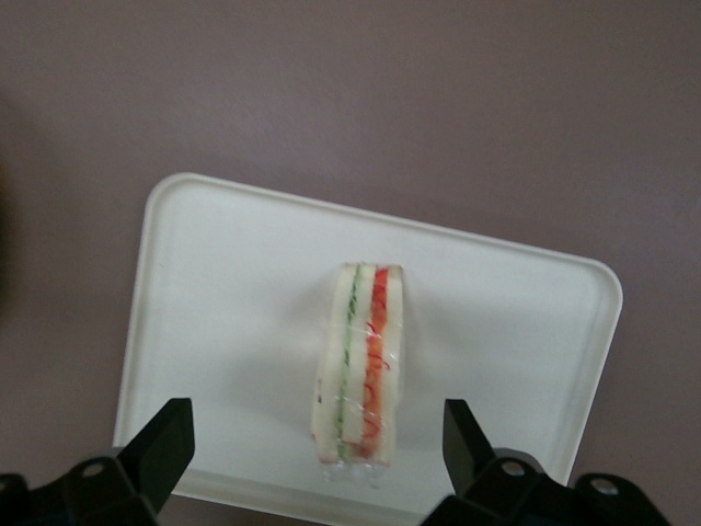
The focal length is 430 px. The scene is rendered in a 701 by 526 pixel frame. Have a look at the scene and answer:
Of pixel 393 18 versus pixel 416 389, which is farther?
pixel 416 389

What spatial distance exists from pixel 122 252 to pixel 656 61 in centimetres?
44.1

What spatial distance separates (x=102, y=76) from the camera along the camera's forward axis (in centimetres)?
32.5

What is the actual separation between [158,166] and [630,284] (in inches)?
15.34

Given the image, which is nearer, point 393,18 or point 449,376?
point 393,18

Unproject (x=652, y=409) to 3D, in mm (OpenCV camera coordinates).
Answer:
(252, 118, 356)

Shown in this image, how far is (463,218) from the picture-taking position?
336 millimetres

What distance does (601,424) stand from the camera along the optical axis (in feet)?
1.174

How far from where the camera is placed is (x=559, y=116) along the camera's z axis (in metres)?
0.326

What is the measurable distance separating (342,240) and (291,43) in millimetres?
154

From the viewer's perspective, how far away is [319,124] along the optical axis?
32.8 centimetres

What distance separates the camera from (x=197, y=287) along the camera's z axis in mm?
344

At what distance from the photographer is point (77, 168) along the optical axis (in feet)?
1.095

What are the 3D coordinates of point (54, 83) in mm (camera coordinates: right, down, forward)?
(-231, -143, 326)

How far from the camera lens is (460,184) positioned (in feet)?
1.092

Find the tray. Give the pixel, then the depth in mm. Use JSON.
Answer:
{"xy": [219, 285], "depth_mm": 344}

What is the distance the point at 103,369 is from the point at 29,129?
20.0cm
